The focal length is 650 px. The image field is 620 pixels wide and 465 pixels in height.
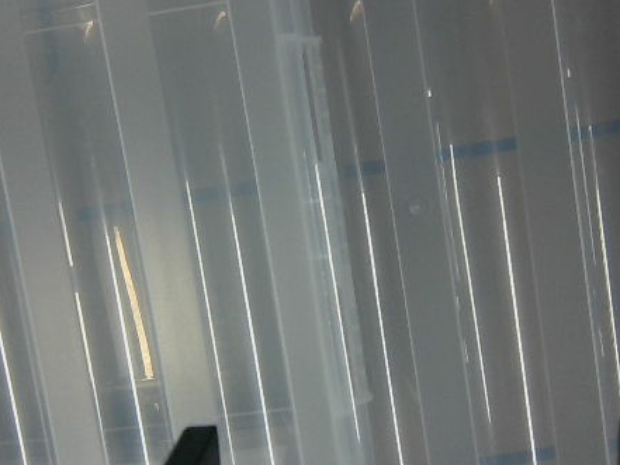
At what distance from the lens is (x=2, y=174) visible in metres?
0.494

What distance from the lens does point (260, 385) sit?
49.2cm

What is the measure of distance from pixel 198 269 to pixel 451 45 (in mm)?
246

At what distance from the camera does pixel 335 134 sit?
1.571 feet

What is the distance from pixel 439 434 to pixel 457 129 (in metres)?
0.233

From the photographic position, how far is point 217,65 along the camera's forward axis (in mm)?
466

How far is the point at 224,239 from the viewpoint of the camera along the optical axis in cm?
48.4

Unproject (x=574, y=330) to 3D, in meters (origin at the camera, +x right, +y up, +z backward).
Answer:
(0.199, -0.074, -0.481)

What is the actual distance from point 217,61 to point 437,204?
0.623 ft

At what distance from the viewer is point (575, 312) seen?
1.573 ft

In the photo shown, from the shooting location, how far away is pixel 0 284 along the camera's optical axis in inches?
19.83

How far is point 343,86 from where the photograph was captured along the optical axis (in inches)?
18.67

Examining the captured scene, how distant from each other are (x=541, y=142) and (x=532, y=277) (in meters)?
0.101

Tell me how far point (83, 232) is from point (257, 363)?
0.159m

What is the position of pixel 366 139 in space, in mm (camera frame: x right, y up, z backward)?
(41, 68, -478)

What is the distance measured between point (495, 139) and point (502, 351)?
16.0 centimetres

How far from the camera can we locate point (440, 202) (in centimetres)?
47.9

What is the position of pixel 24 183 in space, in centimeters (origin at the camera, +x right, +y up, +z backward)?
(-20.6, 3.6, -49.3)
